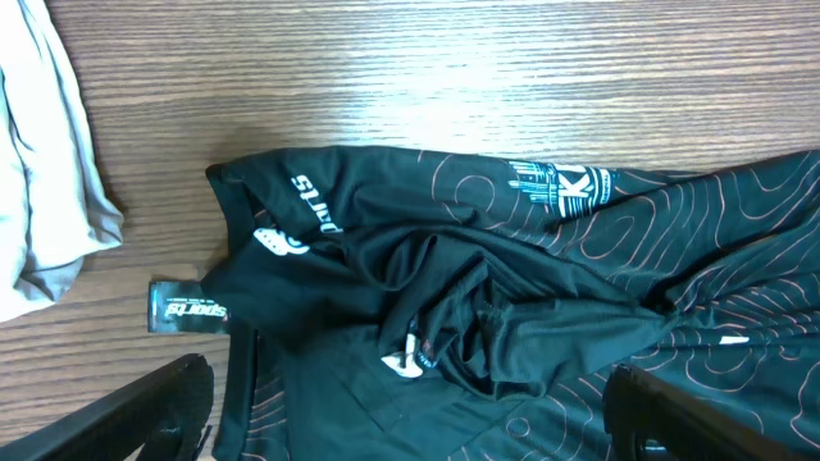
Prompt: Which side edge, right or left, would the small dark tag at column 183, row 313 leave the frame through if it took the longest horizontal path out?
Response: right

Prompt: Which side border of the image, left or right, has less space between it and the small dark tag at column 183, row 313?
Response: left

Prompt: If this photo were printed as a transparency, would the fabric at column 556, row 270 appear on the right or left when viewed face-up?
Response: right

